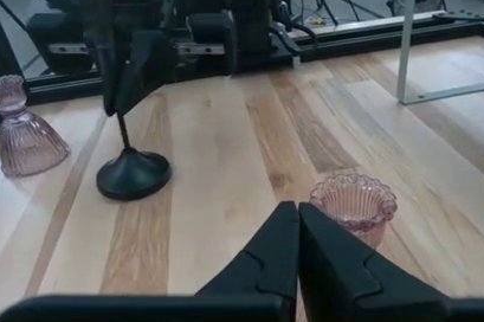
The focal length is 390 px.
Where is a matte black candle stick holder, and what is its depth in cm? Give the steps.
Pixel: (128, 162)
Edges: (118, 157), (171, 177)
Size in pixels = sqrt((171 - 118)^2 + (177 - 157)^2) = 57 px
Actual size: about 5.4 cm
Distance = focal length * actual size / size in pixels = 390 * 5.4 / 57 = 36.9 cm
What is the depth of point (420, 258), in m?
0.254
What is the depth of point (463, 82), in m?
0.477
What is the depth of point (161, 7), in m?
0.346
